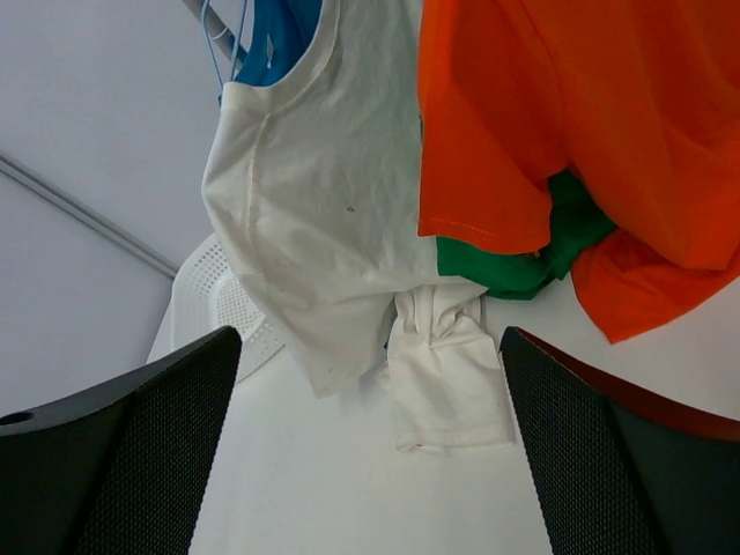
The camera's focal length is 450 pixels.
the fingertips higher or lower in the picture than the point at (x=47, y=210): Lower
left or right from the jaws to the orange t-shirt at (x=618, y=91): Right
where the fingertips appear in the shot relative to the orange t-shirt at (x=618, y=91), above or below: Below
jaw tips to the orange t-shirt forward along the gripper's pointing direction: 219 mm
